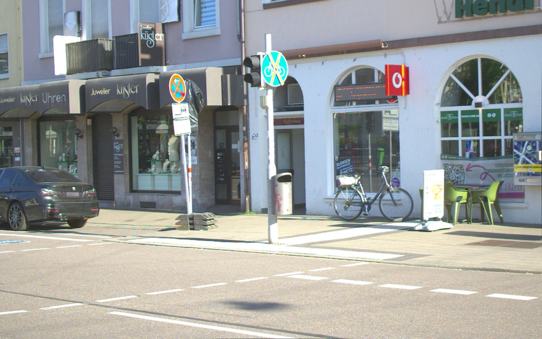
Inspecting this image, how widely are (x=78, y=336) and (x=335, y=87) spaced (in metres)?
15.2

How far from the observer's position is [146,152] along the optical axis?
28156mm

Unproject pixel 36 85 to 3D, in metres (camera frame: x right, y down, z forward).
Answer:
(-6.93, -2.38, 28.82)

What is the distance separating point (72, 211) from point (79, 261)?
788cm

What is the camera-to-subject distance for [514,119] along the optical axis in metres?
22.8

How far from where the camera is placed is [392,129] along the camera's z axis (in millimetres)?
25030

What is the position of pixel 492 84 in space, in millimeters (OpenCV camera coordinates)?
(4574, -1655, 19830)

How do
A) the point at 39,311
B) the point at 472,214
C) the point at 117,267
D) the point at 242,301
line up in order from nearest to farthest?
the point at 39,311 < the point at 242,301 < the point at 117,267 < the point at 472,214

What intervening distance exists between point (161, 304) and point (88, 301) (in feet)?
2.89

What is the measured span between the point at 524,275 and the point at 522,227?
235 inches

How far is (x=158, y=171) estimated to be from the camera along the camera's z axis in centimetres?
2763

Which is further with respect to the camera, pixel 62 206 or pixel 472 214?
pixel 62 206

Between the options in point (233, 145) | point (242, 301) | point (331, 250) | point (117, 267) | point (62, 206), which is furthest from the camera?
point (233, 145)

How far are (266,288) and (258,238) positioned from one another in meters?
5.93

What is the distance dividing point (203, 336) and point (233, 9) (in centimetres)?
1757

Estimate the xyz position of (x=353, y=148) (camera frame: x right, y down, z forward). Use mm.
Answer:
(2090, -440, 23904)

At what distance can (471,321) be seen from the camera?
8.63 meters

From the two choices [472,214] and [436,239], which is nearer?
[436,239]

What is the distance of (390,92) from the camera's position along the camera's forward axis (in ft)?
70.8

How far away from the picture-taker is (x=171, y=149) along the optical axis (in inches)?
1111

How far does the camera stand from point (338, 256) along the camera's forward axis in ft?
45.9

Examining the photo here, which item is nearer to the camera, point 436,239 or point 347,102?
point 436,239

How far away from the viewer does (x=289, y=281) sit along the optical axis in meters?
11.5
